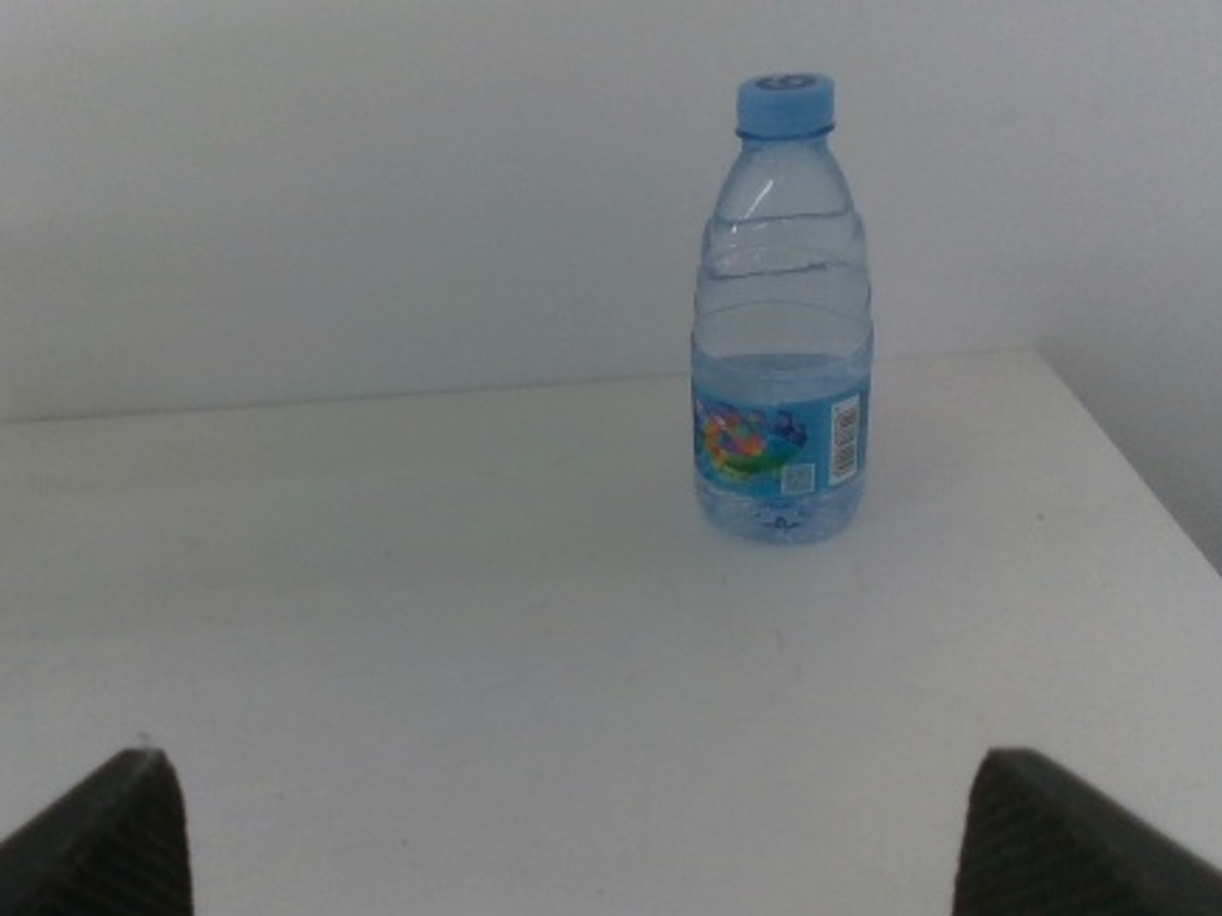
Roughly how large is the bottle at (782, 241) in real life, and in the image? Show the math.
Physical size ≈ 16.5 cm
Opposite edges: (782, 77), (782, 540)
Size in the image = 540 - 77 = 463 px
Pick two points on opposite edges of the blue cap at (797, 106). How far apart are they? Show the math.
Physical size ≈ 3.1 cm
Opposite edges: (737, 106), (832, 106)
Size in the image = 832 - 737 = 95 px
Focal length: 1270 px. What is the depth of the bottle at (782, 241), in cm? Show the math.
Depth = focal length × physical size / size in the image = 1270 × 16.5 / 463 = 45.3 cm
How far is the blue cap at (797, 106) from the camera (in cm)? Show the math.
Depth = focal length × physical size / size in the image = 1270 × 3.1 / 95 = 41.4 cm
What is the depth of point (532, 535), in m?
0.509
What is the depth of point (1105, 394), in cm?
63.1
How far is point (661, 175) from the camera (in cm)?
58.8
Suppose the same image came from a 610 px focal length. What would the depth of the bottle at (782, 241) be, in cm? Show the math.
Depth = focal length × physical size / size in the image = 610 × 16.5 / 463 = 21.7 cm
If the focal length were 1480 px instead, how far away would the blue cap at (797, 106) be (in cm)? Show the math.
Depth = focal length × physical size / size in the image = 1480 × 3.1 / 95 = 48.3 cm
